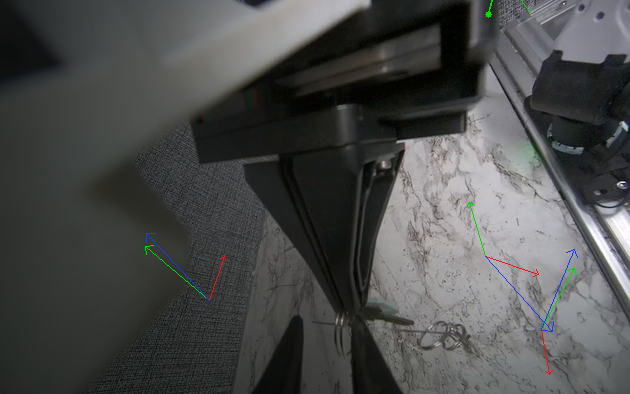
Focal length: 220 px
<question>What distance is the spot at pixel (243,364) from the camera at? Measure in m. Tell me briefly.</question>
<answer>About 0.561 metres.</answer>
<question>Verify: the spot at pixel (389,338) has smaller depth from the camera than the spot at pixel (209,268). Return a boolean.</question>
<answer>True</answer>
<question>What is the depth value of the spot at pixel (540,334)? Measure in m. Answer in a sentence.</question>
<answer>It's about 0.276 metres away.</answer>
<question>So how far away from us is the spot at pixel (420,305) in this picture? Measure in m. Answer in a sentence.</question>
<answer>It's 0.370 metres away.</answer>
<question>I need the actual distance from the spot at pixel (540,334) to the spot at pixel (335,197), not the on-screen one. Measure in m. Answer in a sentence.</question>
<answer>It comes to 0.375 metres.</answer>
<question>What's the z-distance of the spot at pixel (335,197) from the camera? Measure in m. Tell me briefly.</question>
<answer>Estimated at 0.068 metres.</answer>
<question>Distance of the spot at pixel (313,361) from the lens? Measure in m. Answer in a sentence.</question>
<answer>The camera is 0.446 metres from the spot at pixel (313,361).</answer>
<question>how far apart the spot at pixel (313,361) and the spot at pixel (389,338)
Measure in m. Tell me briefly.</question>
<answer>About 0.172 metres.</answer>
